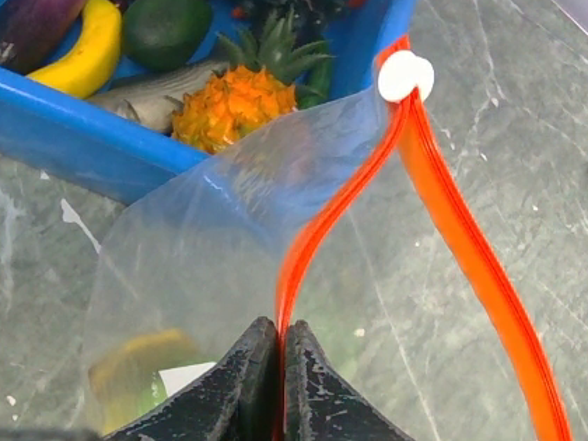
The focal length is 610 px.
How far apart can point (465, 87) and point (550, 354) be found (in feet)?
0.906

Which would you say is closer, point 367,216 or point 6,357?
point 6,357

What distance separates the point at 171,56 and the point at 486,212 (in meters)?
0.298

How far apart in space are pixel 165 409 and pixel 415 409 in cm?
37.4

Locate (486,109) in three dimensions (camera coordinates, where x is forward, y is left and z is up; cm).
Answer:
(60.2, -19.1, 10.9)

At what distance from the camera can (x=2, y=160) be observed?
447 millimetres

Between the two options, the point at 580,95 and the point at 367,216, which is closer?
the point at 367,216

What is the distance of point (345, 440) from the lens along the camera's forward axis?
2.98 inches

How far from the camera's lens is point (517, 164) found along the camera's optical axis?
575 millimetres

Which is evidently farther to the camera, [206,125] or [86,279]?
[86,279]

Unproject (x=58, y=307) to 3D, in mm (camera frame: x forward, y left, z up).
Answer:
(403, 158, -58)

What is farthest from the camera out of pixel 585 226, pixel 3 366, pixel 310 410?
pixel 585 226

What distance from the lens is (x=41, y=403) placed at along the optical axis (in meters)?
0.371

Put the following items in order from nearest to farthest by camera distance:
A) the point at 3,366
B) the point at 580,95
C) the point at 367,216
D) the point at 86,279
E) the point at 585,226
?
the point at 3,366 < the point at 86,279 < the point at 367,216 < the point at 585,226 < the point at 580,95

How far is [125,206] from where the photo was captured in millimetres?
451

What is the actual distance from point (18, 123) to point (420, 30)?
417 mm

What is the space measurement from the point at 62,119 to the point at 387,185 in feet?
0.925

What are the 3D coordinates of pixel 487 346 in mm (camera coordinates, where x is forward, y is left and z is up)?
(469, -154, -100)

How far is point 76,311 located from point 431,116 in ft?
1.191

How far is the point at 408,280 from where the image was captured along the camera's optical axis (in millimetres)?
481

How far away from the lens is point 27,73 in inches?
17.69

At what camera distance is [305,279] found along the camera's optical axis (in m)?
0.460

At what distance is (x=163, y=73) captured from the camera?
49.0 centimetres
